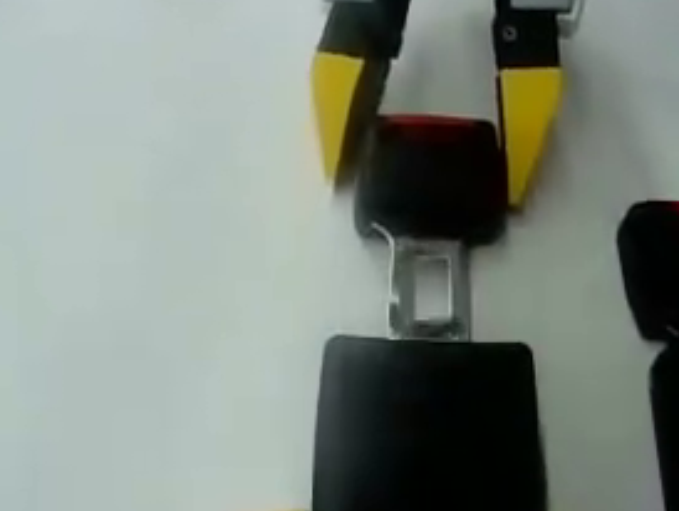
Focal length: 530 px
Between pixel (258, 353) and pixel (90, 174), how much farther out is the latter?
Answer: approx. 0.063 m
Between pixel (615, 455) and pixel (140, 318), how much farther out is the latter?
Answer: approx. 0.044 m
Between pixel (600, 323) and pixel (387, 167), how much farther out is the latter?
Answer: approx. 0.023 m
